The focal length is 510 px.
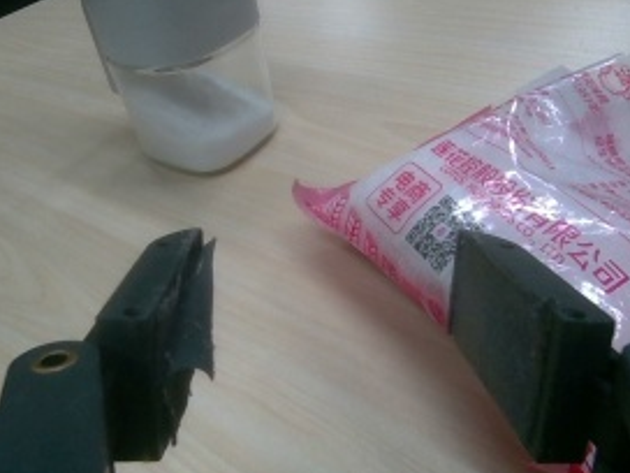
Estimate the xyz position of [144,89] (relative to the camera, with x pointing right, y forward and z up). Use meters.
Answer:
(-0.087, 0.249, 0.075)

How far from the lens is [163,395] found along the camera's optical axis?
6.4 centimetres

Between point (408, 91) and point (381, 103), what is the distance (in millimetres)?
22

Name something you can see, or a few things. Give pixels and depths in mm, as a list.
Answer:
- bag (577, 170): 179 mm

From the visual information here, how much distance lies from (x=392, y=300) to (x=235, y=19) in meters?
0.15

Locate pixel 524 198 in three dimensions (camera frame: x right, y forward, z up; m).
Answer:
(0.066, 0.163, 0.012)

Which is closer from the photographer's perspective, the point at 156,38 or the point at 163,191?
the point at 156,38

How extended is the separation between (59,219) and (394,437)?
21.2 cm

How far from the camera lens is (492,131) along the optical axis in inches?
7.51

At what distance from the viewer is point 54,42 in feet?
1.56

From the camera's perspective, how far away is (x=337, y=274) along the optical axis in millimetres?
219

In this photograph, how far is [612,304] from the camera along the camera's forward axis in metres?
0.14

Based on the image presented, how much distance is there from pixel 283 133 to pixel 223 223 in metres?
0.08

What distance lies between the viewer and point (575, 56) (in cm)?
33.0

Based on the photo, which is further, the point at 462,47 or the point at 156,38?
the point at 462,47

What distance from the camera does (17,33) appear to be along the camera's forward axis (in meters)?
0.51

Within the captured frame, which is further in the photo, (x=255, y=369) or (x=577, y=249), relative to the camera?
(x=255, y=369)

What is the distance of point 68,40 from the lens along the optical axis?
0.47 m
